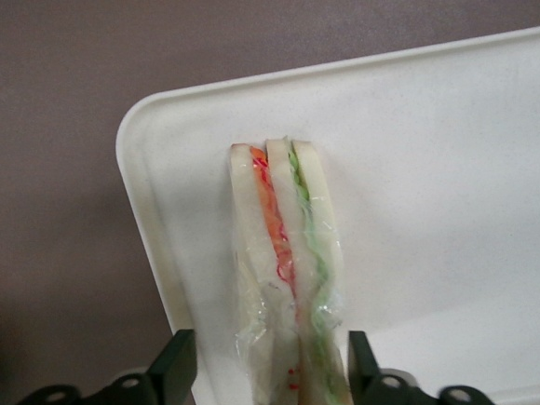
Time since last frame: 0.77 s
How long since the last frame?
0.77 s

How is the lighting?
Dim and fairly even

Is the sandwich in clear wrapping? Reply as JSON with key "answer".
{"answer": "yes"}

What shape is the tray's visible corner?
The tray's visible corner is rounded.

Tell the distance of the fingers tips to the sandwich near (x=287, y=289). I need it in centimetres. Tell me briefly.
My estimate: 2.6 cm.

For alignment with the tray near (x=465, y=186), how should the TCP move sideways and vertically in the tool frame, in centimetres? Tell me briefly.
That's 11.5 cm right and 6.7 cm up.

